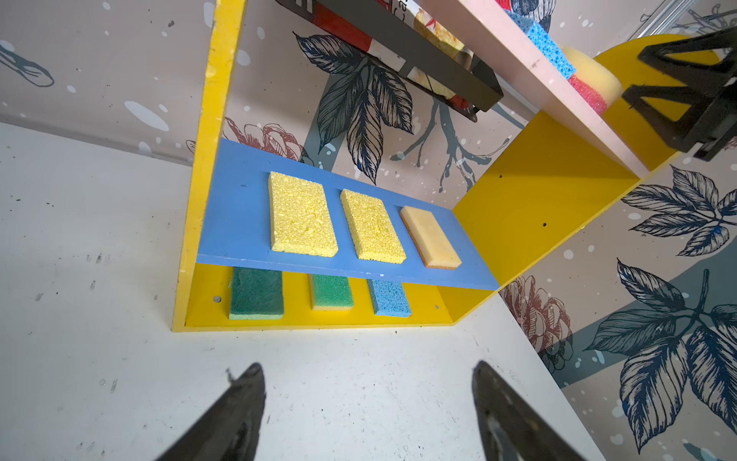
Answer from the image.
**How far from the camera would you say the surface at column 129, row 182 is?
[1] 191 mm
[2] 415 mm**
[2]

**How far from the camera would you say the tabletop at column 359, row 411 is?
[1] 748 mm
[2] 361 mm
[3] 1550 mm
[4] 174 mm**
[2]

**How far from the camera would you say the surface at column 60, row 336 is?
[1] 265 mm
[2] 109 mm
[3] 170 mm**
[1]

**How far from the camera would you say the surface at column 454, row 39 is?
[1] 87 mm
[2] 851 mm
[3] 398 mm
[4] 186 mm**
[3]

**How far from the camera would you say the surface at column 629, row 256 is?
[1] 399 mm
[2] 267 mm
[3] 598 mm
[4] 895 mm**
[3]

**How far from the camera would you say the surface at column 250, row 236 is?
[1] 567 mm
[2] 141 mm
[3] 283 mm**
[3]

